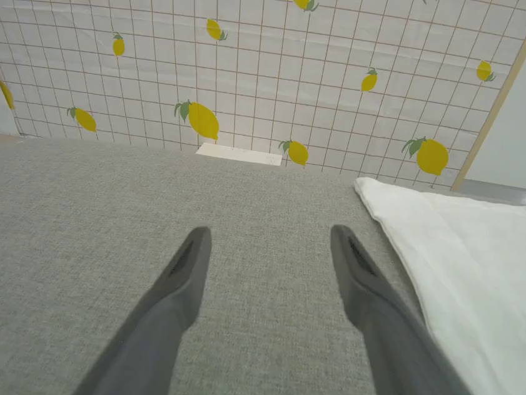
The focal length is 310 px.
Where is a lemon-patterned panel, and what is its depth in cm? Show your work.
Location: (259, 76)
Endpoints: (14, 95), (505, 95)
Size in pixels = 505 − 14 = 491 px
Real size ≈ 126.1 cm
Distance = focal length × real size ÷ size in pixels = 310 × 126.1 ÷ 491 = 79.6 cm
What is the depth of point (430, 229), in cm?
23.9
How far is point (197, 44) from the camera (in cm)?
70.7
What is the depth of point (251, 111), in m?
0.781
